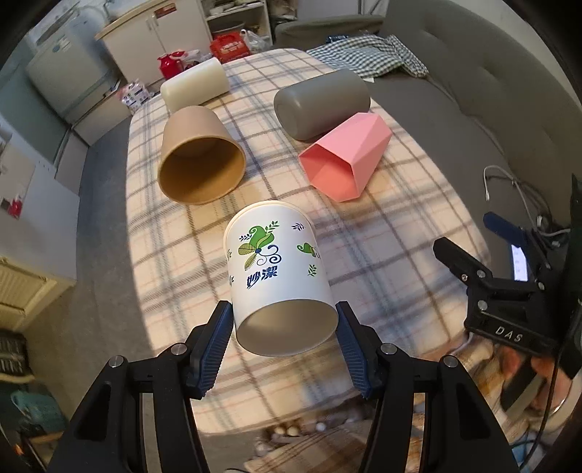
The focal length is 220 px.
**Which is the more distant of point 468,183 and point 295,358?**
Point 468,183

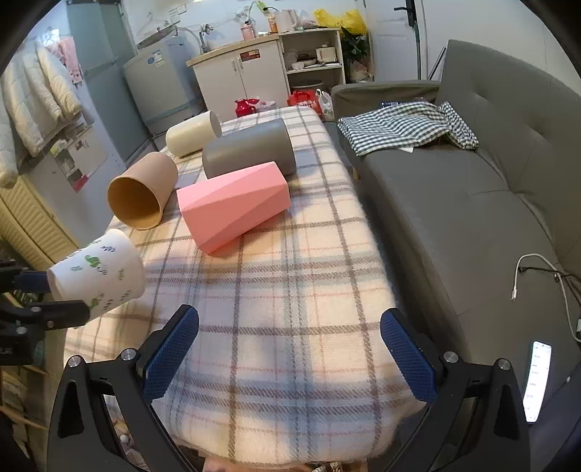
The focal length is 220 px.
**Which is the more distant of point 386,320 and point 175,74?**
Point 175,74

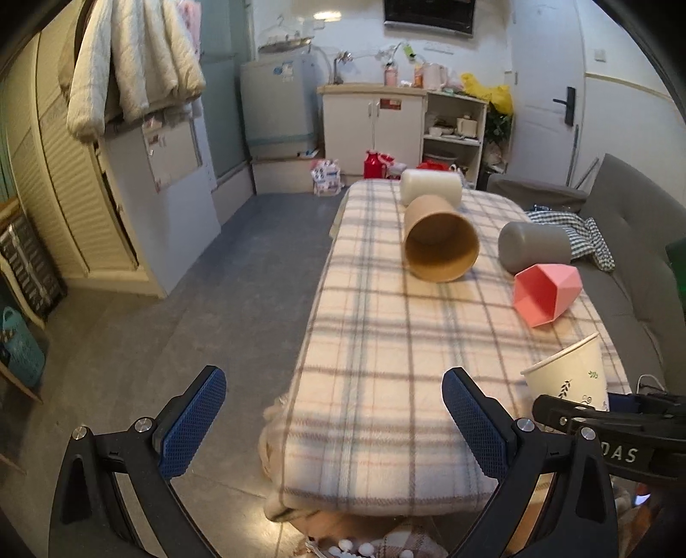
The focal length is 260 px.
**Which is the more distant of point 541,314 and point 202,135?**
Point 202,135

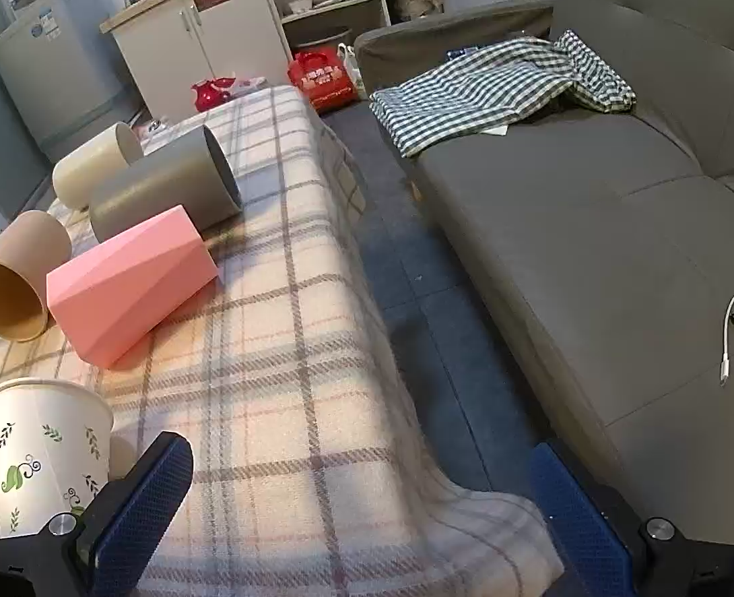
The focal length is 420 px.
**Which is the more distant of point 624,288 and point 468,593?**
Point 624,288

